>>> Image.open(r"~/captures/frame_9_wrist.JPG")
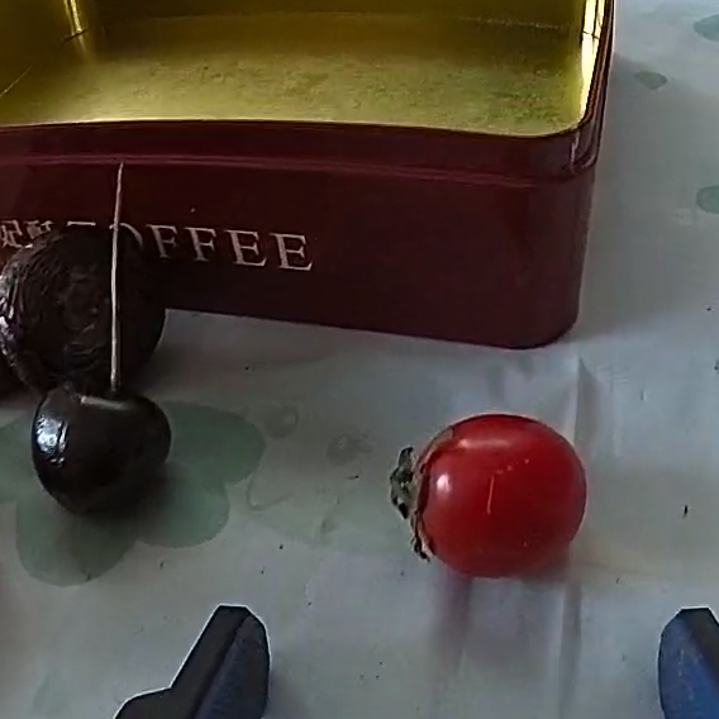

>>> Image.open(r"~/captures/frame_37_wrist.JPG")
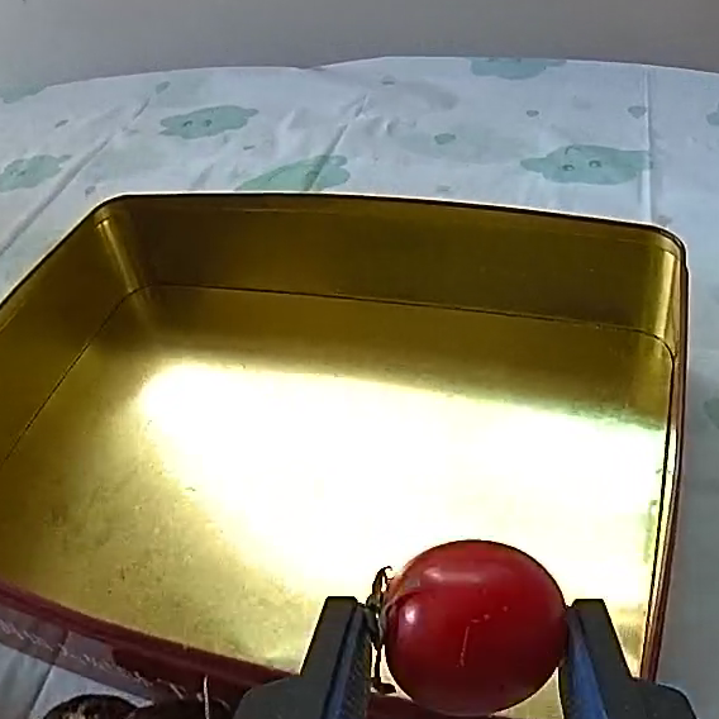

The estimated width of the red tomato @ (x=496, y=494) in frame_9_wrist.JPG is 0.032 m.
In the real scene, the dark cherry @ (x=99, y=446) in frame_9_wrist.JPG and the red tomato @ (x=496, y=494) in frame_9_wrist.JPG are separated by 0.071 m, point to point.
